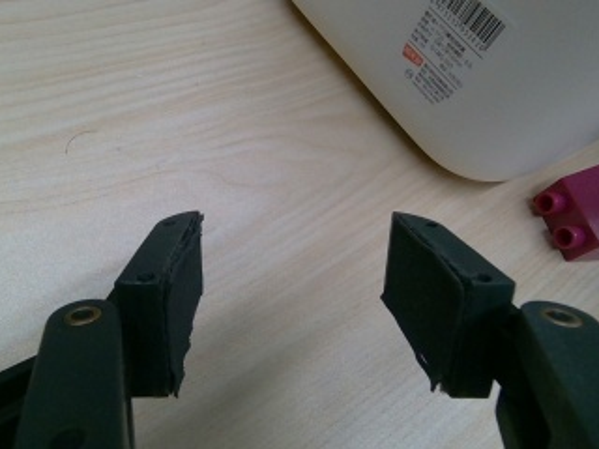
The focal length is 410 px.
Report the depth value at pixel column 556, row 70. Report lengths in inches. 5.0 in.
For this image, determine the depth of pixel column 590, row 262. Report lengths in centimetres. 18.0 cm.
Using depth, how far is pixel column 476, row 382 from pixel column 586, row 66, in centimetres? 10.1 cm.
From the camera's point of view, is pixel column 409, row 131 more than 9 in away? No.
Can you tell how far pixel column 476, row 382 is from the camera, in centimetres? 7.8 cm.
